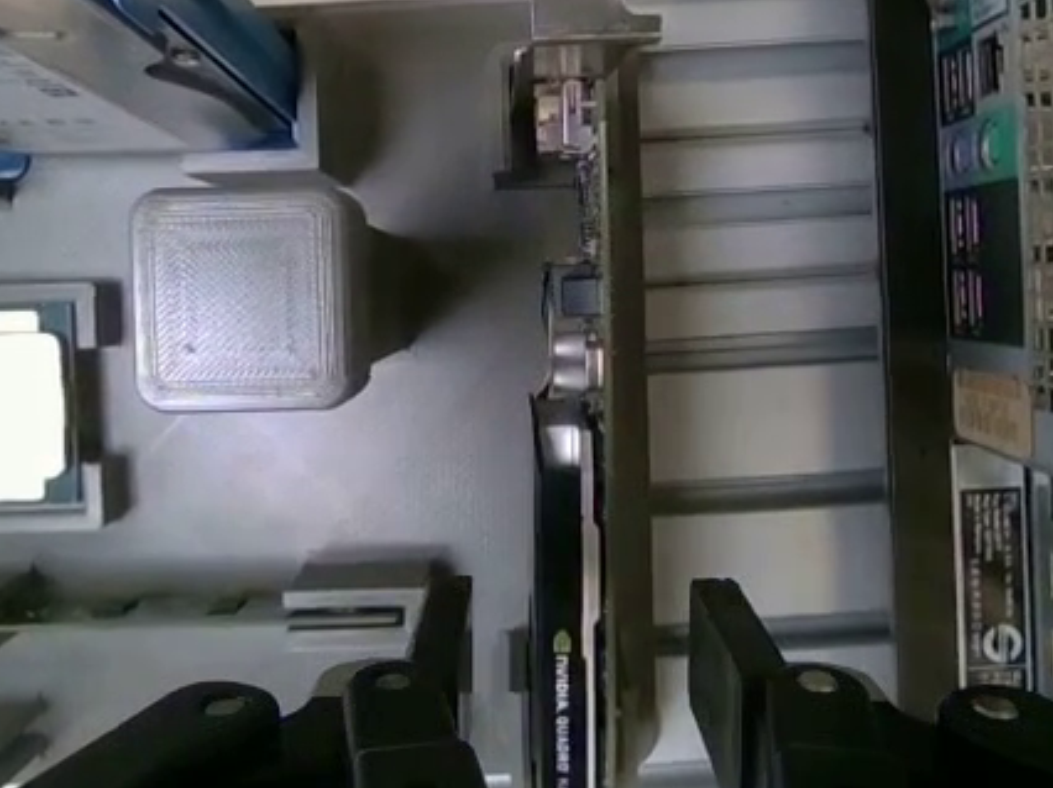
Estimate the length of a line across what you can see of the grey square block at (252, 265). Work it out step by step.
Actual size ≈ 3.0 cm
Edge pixels: (248, 179), (261, 411)
Size in pixels = √((261 - 248)² + (411 - 179)²) = 232 px
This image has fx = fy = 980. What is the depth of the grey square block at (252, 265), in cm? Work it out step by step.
Depth = focal length · actual size / size in pixels = 980 · 3.0 / 232 = 12.7 cm
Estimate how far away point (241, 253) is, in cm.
12.3
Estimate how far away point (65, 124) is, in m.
0.216
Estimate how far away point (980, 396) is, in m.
0.230
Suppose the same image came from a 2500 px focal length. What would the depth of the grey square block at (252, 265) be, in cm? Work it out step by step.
Depth = focal length · actual size / size in pixels = 2500 · 3.0 / 232 = 32.3 cm
